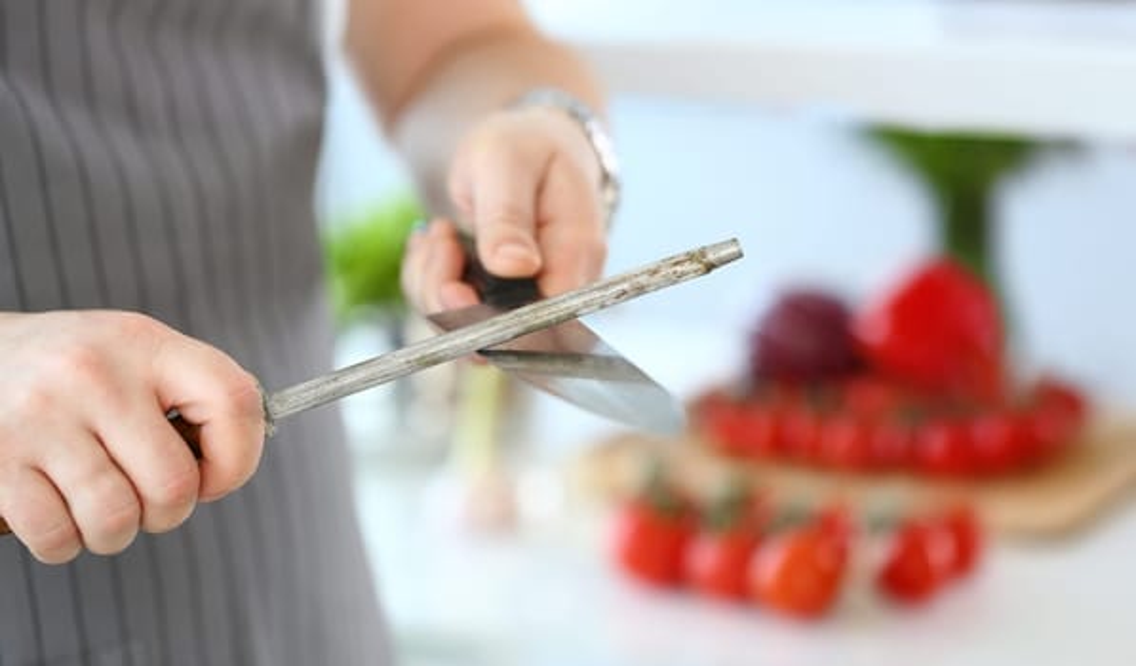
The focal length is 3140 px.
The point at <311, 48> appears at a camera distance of 191 cm.
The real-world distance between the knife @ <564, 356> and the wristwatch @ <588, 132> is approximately 33 cm.
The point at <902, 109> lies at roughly 246 cm from the camera.
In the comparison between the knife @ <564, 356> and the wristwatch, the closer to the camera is the knife.
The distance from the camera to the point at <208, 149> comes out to 178 cm.
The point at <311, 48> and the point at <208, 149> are 15 cm apart.
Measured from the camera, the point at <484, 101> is 191 cm away.
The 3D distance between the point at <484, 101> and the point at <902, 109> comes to 63 cm.
